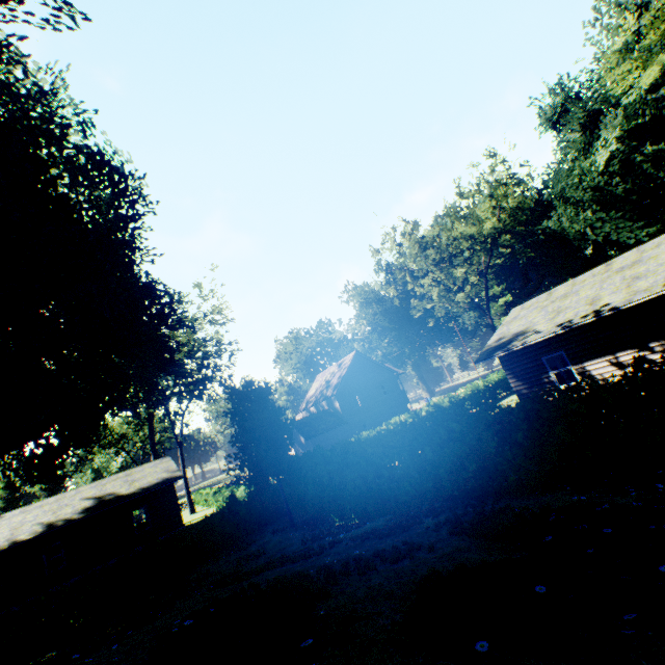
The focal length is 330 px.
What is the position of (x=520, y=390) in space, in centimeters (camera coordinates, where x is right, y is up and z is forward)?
(967, -297, 1714)

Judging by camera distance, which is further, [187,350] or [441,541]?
[187,350]

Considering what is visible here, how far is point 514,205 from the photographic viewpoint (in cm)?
3212

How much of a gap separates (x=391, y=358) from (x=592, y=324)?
62603 millimetres

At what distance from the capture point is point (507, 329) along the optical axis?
18641mm

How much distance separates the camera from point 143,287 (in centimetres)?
2214

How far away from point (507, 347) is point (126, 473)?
3113 cm

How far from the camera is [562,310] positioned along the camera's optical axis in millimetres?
15719

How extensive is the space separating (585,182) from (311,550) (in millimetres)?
54577

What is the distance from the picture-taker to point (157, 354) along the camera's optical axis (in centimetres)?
2136

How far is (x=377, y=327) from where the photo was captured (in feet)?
253

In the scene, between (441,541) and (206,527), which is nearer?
(441,541)

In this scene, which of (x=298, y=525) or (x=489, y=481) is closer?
(x=489, y=481)

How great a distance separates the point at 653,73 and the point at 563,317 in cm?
2083

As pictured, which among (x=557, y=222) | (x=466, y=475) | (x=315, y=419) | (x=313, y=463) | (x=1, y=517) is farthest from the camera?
(x=557, y=222)

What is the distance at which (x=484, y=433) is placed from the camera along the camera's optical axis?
852cm

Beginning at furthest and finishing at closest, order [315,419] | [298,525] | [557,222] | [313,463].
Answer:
[557,222] > [315,419] > [298,525] > [313,463]

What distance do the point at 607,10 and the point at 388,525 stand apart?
2353 inches

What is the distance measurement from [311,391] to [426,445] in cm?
4032

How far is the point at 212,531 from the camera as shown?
18625 millimetres

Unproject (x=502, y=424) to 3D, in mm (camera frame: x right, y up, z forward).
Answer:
(4231, -2290, 8281)

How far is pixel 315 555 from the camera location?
23.7ft

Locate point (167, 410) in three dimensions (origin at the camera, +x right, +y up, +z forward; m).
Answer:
(-20.11, -9.58, 40.59)
